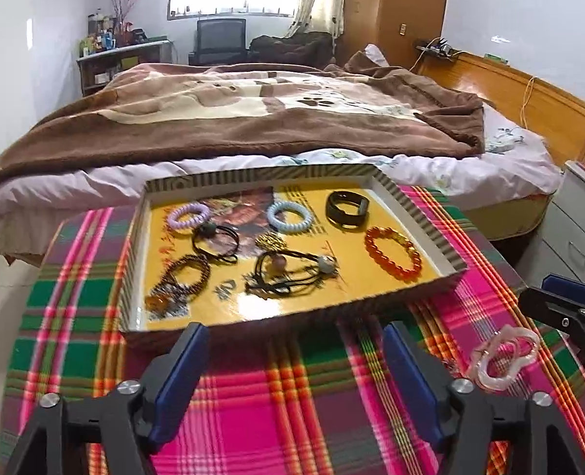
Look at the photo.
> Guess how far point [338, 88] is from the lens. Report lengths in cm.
Approximately 131.9 centimetres.
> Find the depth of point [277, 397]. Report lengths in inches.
Approximately 7.7 inches.
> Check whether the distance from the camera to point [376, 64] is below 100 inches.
Yes.
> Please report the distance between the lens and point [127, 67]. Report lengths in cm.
Approximately 186.9 centimetres.
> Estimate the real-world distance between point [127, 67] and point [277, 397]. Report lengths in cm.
Approximately 261.5 centimetres.
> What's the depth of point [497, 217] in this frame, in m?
Approximately 0.790 metres.
